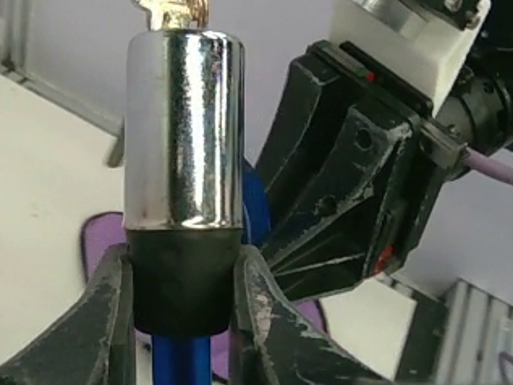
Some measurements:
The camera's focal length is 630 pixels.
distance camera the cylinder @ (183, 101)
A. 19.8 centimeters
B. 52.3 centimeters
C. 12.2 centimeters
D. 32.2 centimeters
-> C
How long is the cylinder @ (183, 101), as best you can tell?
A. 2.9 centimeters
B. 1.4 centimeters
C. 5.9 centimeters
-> C
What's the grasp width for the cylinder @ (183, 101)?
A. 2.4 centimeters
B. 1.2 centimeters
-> A
